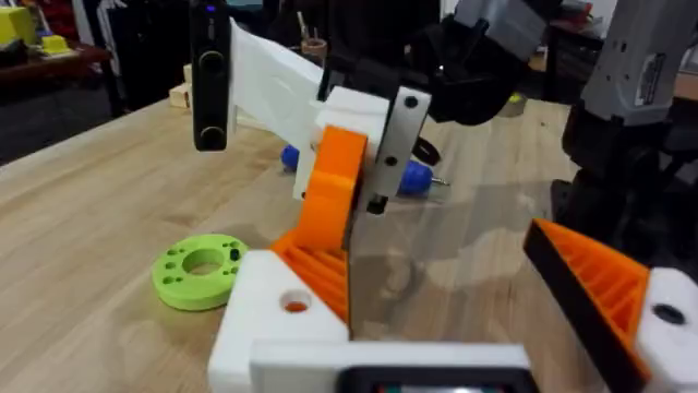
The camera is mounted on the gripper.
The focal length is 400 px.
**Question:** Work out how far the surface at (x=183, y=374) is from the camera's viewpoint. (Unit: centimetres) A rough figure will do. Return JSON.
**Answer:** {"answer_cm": 30}

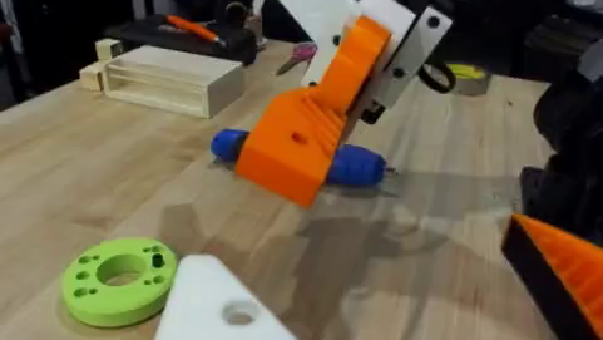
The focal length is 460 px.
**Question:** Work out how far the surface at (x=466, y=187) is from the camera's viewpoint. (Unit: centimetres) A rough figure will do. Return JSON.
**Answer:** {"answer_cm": 54}

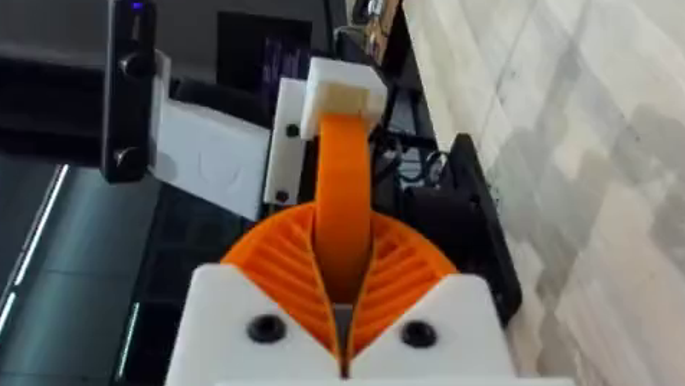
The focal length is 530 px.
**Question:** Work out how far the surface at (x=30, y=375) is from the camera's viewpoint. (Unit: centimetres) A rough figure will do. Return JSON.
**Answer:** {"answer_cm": 334}

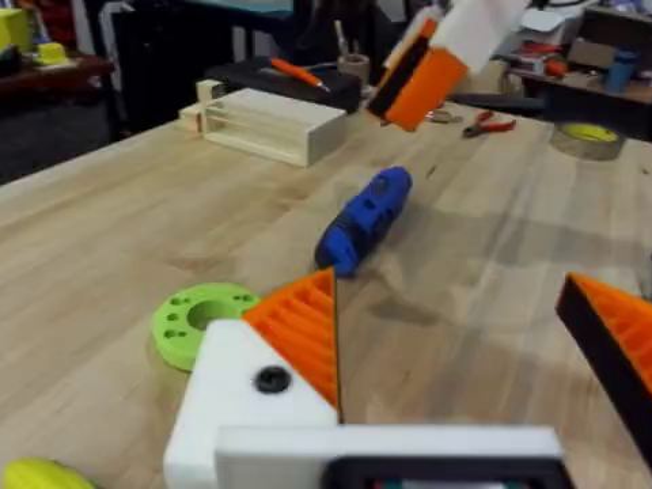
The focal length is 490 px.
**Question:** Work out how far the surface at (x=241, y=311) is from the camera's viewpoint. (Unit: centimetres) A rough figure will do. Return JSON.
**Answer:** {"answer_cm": 40}

